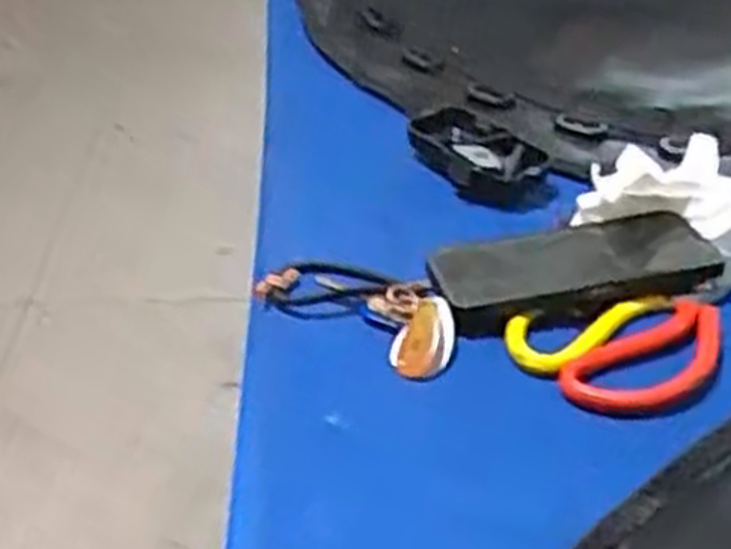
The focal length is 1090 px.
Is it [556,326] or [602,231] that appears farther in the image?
[602,231]

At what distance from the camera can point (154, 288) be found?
1.80 m

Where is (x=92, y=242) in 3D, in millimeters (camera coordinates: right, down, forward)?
(-457, -54, 1837)

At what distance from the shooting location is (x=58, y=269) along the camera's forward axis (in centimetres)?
182.8

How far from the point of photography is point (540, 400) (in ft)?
1.89

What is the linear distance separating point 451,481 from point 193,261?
132.0cm

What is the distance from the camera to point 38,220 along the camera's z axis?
1858mm

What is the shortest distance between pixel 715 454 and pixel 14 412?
54.93 inches

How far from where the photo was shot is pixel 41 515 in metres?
1.51

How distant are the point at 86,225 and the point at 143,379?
0.30m

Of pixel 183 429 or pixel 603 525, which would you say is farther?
pixel 183 429

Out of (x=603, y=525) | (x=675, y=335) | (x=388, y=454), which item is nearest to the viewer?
(x=603, y=525)

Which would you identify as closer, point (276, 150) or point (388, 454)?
point (388, 454)

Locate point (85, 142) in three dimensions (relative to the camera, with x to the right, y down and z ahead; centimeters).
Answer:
(-46.9, -22.1, 184.2)

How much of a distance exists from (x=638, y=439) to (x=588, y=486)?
0.146 feet

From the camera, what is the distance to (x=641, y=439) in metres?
0.55

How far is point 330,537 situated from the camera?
53.6 cm

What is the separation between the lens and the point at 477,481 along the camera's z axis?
0.53m

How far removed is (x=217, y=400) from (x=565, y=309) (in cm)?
113.4

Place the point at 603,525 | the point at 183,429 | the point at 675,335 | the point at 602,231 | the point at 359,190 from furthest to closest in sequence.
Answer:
the point at 183,429, the point at 359,190, the point at 602,231, the point at 675,335, the point at 603,525

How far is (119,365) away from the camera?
5.742 feet

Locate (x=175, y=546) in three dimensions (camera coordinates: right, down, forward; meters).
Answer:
(-0.247, 0.353, 1.409)

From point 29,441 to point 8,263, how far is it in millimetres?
333
